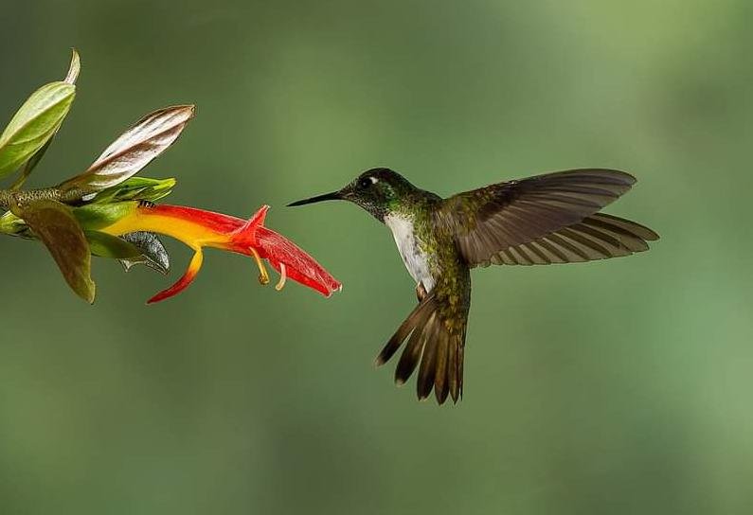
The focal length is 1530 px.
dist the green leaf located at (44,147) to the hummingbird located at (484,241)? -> Roughly 18.3 cm in a straight line.
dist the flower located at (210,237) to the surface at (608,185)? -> Roughly 13.7 cm in a straight line.
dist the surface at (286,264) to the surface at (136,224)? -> Roughly 4.3 cm in a straight line.
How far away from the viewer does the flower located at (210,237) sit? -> Approximately 42.4 cm.
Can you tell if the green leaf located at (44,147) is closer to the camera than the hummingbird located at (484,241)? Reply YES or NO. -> YES
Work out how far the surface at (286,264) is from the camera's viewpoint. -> The surface at (286,264) sits about 42.5 cm away.
